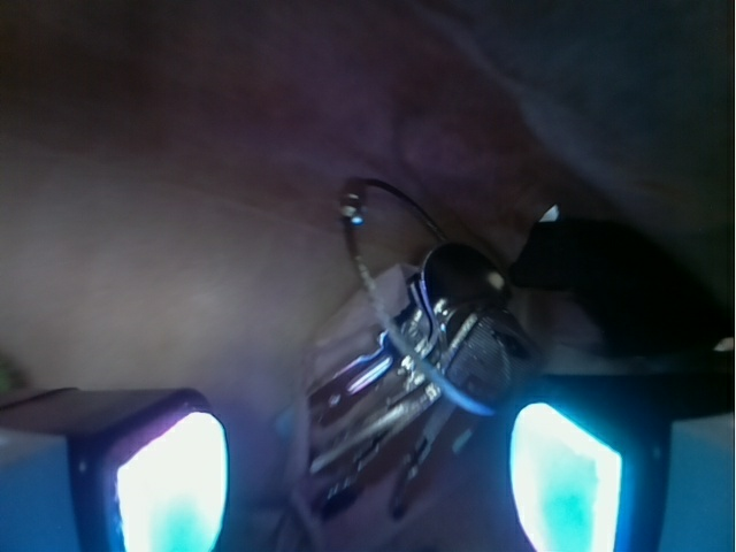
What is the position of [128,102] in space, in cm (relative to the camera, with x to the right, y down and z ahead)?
(-4.5, -3.6, 7.3)

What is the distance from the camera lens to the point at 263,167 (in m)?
0.08

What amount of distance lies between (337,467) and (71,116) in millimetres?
90

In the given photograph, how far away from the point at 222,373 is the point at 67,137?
0.06 meters

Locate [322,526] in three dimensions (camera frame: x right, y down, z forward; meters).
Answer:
(-0.006, 0.052, 0.078)

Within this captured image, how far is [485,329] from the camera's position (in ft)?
0.28

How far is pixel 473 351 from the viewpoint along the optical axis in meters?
0.09

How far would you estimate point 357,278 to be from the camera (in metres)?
0.09

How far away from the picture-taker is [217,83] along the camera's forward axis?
2.90 inches

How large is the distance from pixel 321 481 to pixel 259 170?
68 mm

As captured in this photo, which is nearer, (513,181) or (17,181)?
(17,181)

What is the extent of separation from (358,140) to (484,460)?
3.17 inches

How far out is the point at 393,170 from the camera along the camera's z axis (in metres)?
0.09

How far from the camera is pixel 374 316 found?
0.276ft

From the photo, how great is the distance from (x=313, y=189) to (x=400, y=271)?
0.03 meters

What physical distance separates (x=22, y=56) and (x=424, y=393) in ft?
0.36

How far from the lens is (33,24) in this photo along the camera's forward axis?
6.3cm

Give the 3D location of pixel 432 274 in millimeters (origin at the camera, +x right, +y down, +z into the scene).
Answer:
(19, -2, 85)

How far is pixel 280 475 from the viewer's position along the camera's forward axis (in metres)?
0.08
